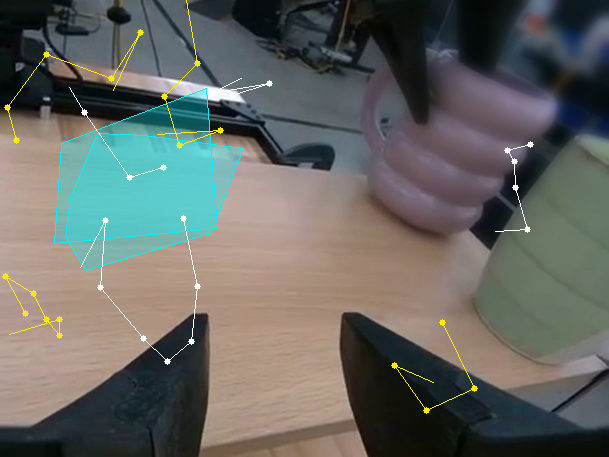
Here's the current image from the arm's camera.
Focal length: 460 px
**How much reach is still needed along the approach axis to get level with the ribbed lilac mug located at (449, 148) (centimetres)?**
Approx. 19.4 centimeters

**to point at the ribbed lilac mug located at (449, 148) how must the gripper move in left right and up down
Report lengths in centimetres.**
Right 12.1 centimeters; up 1.7 centimeters

